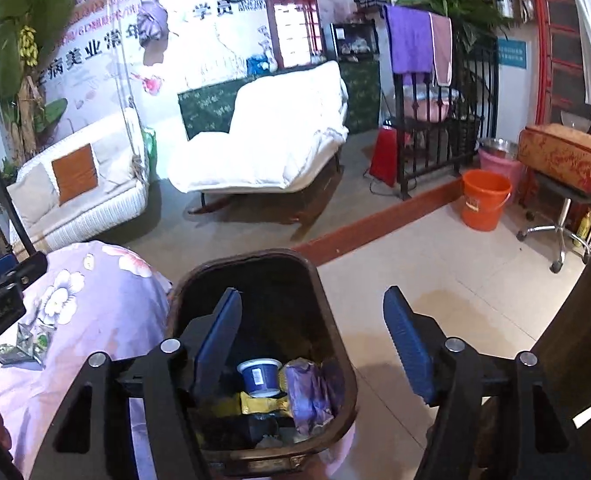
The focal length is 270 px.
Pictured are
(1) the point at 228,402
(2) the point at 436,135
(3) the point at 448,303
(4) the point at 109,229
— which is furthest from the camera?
(4) the point at 109,229

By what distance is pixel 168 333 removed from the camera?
312 millimetres

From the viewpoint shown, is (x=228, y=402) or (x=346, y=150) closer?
(x=228, y=402)

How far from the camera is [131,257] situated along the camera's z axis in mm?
425

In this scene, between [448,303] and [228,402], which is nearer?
[228,402]

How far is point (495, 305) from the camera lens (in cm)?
89.0

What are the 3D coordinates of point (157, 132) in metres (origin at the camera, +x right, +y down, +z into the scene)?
(-1.337, -1.001, 2.200)

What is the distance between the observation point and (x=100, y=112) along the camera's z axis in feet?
6.04

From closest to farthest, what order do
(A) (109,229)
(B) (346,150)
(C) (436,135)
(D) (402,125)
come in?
1. (D) (402,125)
2. (C) (436,135)
3. (A) (109,229)
4. (B) (346,150)

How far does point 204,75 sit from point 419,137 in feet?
6.57

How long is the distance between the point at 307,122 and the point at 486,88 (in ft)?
4.42

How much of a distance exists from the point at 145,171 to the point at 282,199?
0.82m

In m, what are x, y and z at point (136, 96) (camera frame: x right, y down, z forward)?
(-1.505, -1.292, 1.939)

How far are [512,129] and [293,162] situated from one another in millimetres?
1668

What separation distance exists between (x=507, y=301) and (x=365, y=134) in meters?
2.06

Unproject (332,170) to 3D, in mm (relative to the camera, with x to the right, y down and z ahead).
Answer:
(241, -448, 1711)

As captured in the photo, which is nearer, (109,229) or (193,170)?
(193,170)

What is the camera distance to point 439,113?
3.990 ft

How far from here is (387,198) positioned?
4.676 feet

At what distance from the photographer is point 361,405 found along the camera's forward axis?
0.73m

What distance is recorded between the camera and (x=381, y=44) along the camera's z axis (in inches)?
83.77

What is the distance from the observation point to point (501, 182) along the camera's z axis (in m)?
1.18

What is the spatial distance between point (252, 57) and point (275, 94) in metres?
0.91
